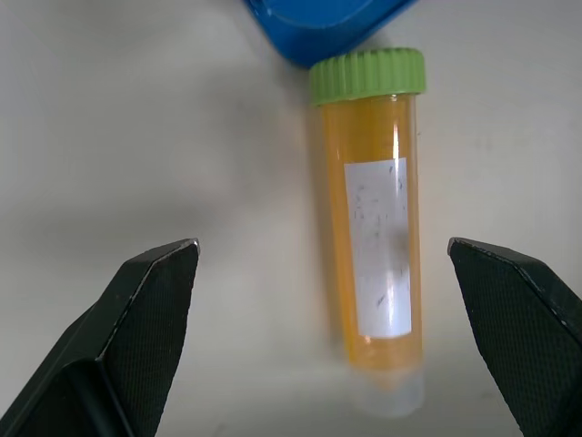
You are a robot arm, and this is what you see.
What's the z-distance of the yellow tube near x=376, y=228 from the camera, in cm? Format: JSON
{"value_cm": 11.1}

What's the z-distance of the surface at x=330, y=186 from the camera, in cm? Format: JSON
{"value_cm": 12.0}

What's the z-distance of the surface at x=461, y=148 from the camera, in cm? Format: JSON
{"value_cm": 12.5}

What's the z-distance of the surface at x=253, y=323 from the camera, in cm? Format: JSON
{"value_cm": 14.3}

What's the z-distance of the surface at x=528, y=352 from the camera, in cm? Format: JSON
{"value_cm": 6.8}

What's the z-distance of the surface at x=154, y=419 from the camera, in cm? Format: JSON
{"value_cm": 7.0}

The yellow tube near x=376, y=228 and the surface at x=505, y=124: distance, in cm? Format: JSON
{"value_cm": 6.0}

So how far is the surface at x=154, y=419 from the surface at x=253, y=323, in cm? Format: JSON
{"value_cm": 7.5}

